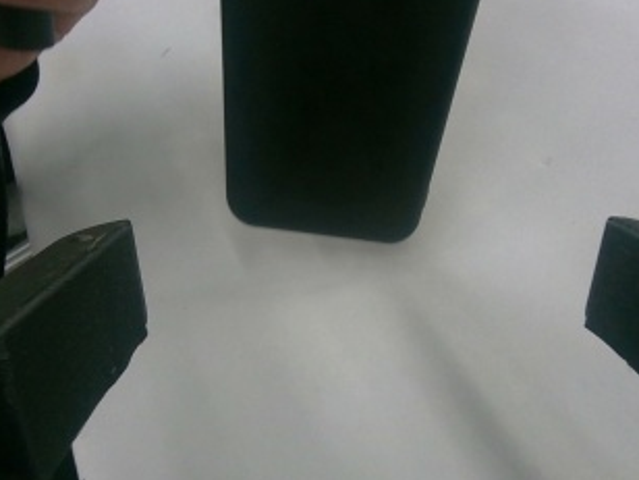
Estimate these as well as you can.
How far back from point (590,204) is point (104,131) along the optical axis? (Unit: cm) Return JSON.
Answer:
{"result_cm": 12.1}
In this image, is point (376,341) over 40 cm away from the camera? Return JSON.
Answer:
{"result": false}
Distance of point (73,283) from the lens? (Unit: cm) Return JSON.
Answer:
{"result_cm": 6.8}
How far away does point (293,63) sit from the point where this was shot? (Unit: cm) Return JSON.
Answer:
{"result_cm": 14.2}
